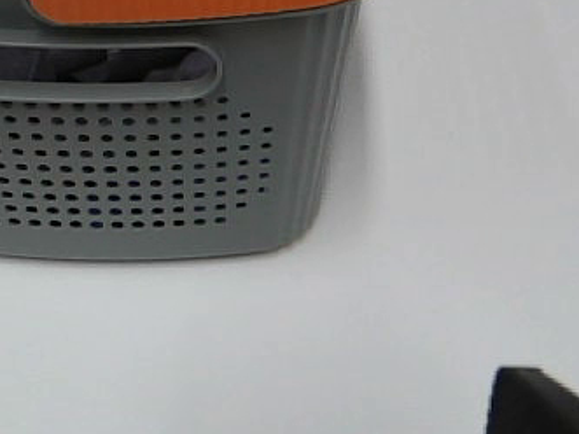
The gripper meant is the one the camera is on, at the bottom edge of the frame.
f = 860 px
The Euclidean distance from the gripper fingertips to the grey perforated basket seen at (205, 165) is 28.1 centimeters.
